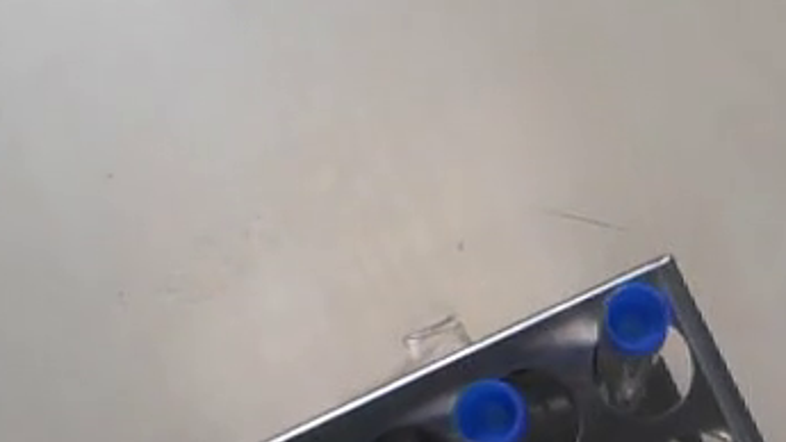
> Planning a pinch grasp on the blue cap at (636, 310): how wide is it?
about 1 cm
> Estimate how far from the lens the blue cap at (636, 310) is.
about 19 cm
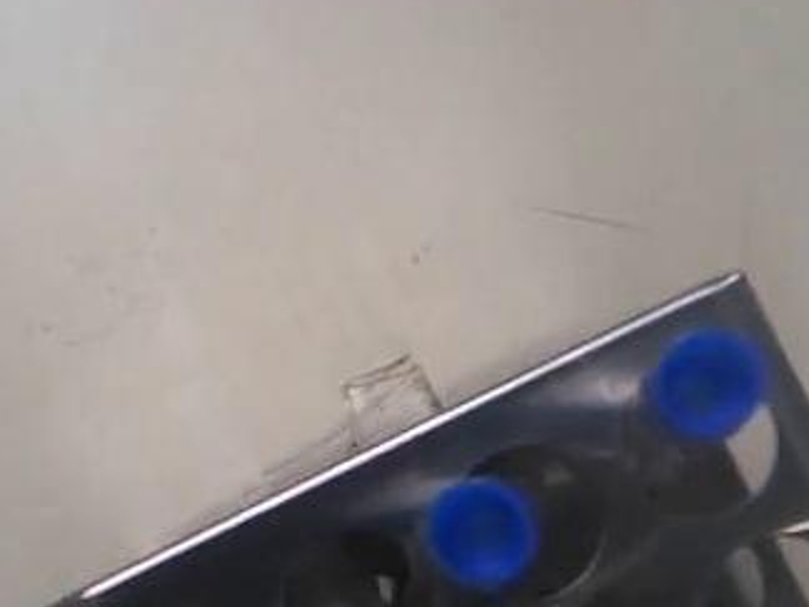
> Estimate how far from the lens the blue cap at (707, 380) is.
about 14 cm
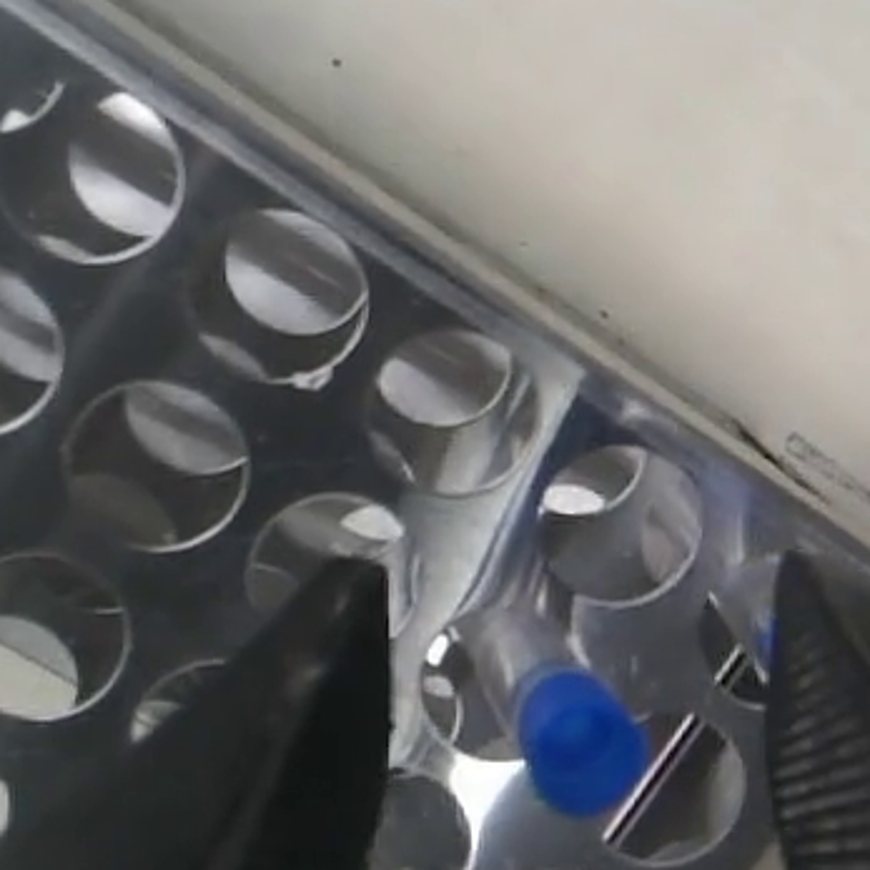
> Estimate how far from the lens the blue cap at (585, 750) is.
about 13 cm
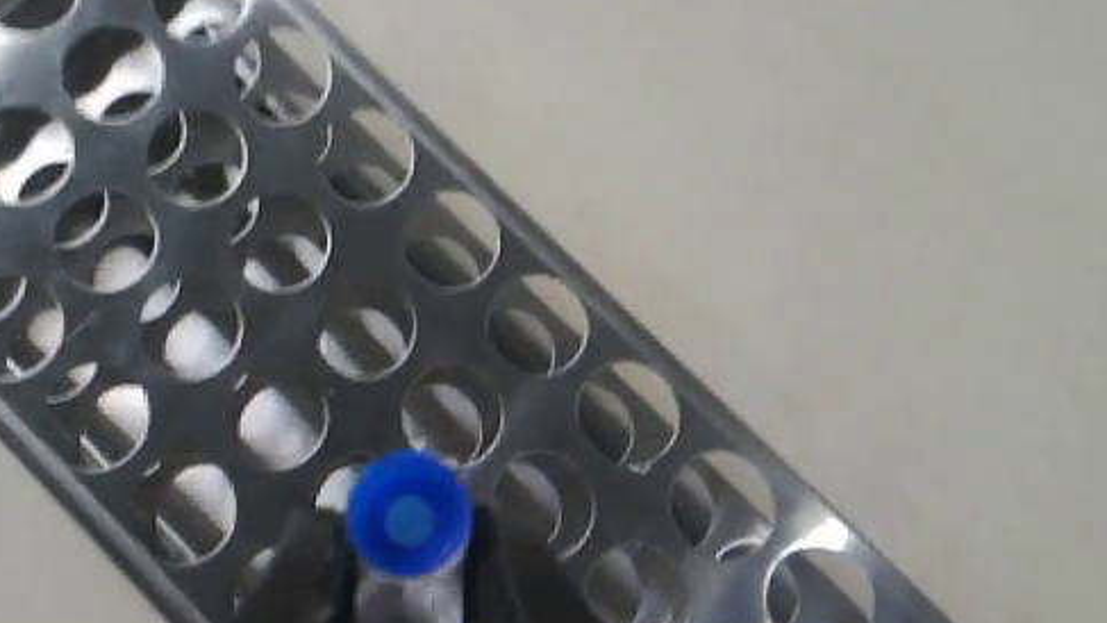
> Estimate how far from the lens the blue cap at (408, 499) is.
about 10 cm
